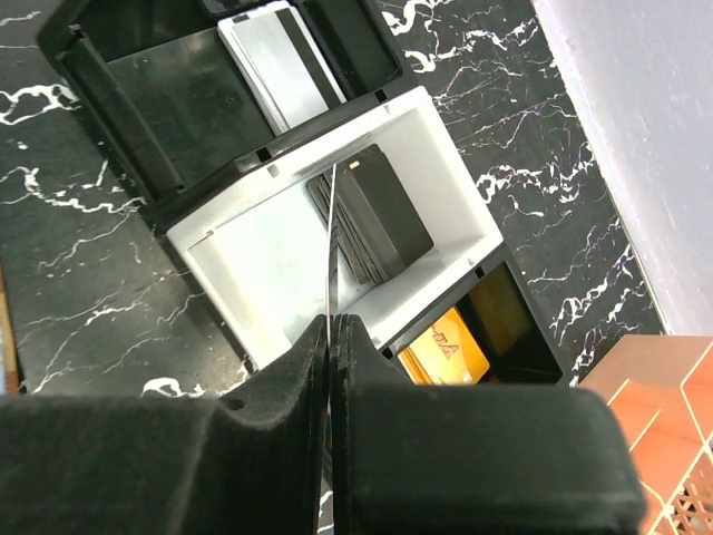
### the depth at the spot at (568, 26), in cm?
47.4

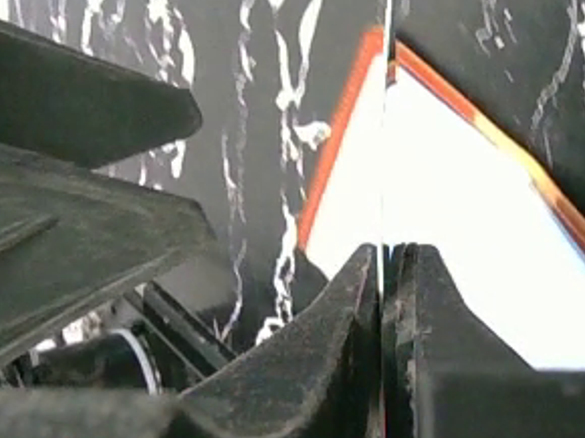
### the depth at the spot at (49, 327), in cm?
19.2

